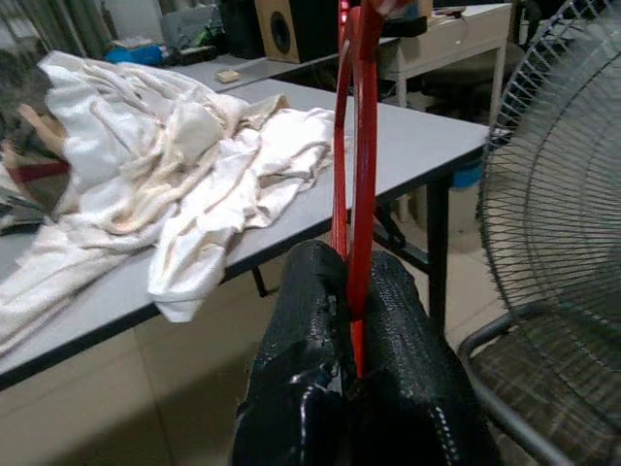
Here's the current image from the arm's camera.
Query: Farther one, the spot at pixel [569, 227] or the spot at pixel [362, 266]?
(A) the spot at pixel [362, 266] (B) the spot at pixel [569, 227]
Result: (B)
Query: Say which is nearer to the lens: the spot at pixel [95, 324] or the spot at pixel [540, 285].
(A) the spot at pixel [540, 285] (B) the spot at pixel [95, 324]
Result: (B)
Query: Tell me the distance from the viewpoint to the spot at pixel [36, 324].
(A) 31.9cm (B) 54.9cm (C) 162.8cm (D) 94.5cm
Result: (A)
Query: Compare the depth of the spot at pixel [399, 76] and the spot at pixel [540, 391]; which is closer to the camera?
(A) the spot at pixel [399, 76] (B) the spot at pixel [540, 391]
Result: (B)
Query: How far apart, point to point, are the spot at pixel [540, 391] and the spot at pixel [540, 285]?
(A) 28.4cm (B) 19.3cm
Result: (B)
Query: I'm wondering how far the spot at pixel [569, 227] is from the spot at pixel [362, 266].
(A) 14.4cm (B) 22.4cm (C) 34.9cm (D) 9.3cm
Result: (C)
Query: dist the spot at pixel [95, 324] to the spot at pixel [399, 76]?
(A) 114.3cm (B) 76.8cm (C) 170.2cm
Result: (A)
